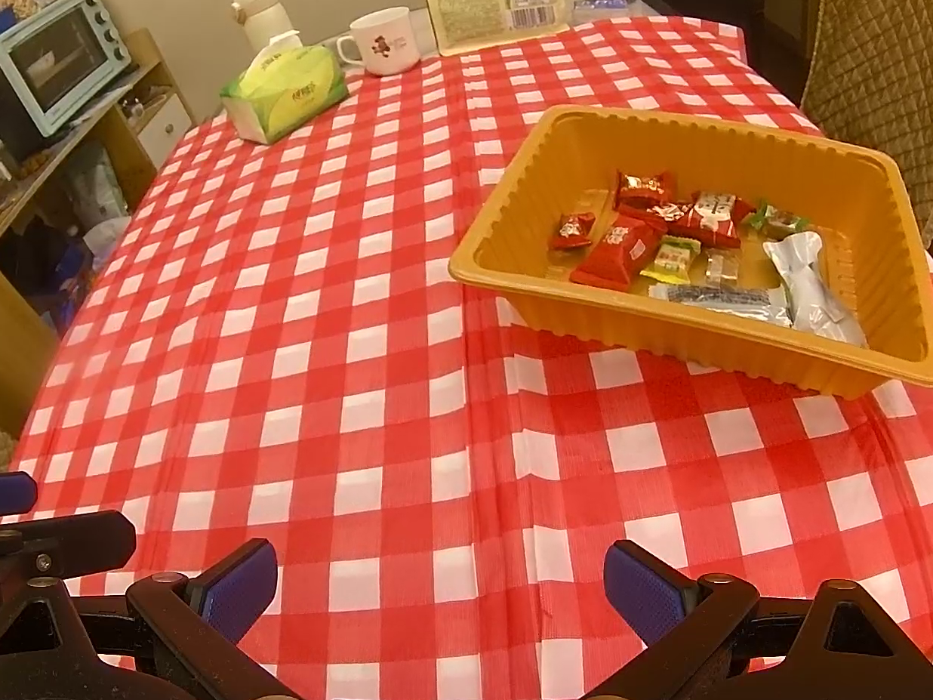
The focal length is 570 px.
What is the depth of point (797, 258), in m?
0.303
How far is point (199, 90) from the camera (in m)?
1.332
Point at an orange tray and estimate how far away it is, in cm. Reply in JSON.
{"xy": [851, 193], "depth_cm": 30.9}
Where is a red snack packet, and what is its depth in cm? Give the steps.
Location: (629, 245)
Edges: (598, 241), (637, 275)
Apparent span = sqrt((637 - 598)^2 + (275 - 241)^2) = 52 px
Actual span: about 3.3 cm
Depth = focal length * actual span / apparent span = 570 * 3.3 / 52 = 36.2 cm
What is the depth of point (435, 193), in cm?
46.2
